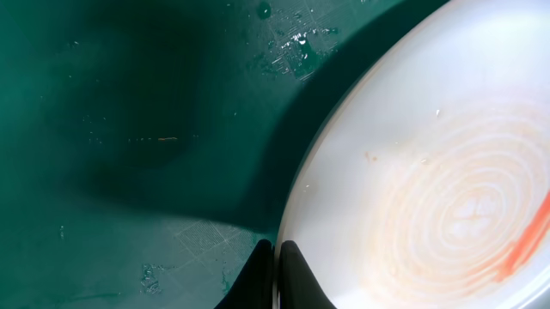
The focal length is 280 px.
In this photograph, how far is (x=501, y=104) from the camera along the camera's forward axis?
10.7 centimetres

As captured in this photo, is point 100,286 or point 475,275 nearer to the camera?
point 100,286

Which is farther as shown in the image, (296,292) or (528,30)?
(528,30)

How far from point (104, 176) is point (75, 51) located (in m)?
0.037

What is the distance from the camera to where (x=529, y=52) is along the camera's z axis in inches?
4.03

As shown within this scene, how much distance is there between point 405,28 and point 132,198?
10.5 cm

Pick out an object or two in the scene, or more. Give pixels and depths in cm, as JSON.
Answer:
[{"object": "slick tray floor", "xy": [129, 129], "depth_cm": 8.3}]

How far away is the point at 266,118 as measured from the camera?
91 millimetres

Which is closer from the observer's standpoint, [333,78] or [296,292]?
[296,292]

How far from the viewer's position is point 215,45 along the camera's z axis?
80mm

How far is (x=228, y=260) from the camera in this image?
0.352ft

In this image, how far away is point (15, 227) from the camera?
0.285ft

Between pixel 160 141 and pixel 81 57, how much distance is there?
0.030m

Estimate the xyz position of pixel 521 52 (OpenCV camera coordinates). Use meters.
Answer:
(0.090, -0.038, 0.102)

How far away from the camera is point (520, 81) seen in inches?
4.15

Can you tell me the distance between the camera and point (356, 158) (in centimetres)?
10.1

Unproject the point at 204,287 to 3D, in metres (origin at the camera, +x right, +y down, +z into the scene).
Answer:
(-0.029, 0.052, 0.109)

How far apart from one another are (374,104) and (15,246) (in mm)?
127
